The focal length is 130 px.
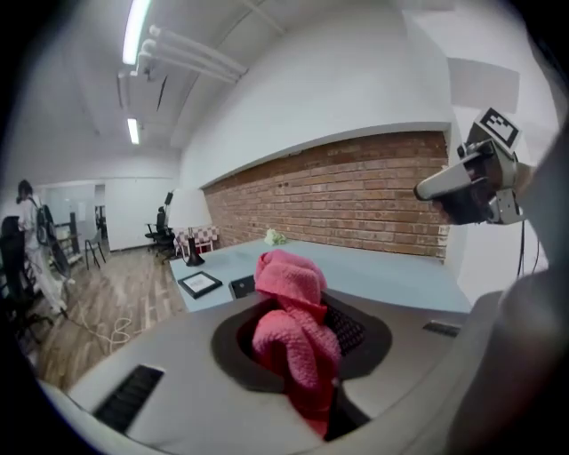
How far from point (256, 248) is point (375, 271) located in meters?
0.673

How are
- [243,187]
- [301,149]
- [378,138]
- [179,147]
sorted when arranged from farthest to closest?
[179,147] > [243,187] > [301,149] > [378,138]

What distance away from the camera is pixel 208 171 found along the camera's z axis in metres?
1.668

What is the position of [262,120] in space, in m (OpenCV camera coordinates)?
(-0.243, -0.867, 0.940)

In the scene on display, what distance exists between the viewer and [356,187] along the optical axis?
0.732 meters

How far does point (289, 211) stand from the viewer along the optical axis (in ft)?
3.434

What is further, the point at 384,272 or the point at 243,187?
the point at 243,187

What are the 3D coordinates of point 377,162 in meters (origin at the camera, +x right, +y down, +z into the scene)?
(0.479, -0.347, 0.636)

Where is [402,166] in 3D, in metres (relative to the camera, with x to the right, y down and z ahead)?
(0.588, -0.306, 0.560)

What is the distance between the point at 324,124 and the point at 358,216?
570 millimetres

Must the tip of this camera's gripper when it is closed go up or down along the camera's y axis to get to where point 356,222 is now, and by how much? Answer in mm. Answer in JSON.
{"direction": "up", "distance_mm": 61}

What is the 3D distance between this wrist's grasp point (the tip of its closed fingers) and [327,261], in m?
0.542

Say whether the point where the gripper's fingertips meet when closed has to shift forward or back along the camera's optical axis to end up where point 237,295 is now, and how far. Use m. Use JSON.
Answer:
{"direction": "forward", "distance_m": 0.139}

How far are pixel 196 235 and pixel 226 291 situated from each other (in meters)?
1.650

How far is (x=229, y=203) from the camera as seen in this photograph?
1600 millimetres

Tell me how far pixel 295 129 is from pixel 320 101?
23.7cm

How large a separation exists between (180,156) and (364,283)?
5166 mm

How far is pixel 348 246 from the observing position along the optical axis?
79.3 cm

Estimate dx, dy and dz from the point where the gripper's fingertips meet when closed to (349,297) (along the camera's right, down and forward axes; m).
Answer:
(0.029, -0.007, -0.036)

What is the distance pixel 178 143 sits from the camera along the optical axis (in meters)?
2.797

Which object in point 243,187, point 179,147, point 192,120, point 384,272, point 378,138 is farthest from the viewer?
point 179,147

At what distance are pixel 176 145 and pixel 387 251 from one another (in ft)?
16.858

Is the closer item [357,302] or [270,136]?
[357,302]

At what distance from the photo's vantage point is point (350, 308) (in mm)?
67

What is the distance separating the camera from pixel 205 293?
35.9 centimetres

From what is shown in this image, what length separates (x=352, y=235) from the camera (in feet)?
2.531

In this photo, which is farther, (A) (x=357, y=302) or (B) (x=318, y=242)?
(B) (x=318, y=242)
